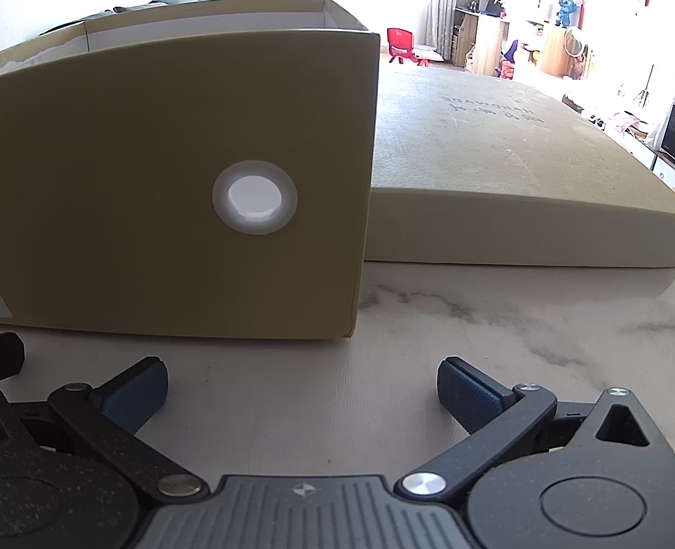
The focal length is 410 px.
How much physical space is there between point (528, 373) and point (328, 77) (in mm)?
138

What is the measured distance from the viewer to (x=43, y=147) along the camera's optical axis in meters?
0.11

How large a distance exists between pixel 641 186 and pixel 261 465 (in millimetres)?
282

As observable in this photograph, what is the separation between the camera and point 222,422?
136 millimetres

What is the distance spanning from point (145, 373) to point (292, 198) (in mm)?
70

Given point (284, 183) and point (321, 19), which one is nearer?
point (284, 183)

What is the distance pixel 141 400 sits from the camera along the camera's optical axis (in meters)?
0.10

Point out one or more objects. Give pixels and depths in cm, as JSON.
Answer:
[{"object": "shoebox lid", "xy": [511, 186], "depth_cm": 20.4}]

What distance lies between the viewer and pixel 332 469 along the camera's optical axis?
0.415 ft

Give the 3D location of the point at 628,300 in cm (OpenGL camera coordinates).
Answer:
(17.0, -1.6, -19.9)

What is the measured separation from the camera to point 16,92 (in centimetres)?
9.4

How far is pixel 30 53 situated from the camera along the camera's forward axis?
22.7 cm

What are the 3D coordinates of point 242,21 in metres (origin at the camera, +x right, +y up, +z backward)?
(-0.083, 0.233, -0.326)

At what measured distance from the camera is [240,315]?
160 mm

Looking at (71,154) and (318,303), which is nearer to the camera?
(71,154)

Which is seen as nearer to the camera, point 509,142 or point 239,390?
point 239,390

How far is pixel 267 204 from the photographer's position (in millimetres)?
130

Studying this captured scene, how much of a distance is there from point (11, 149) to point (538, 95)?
1.479ft
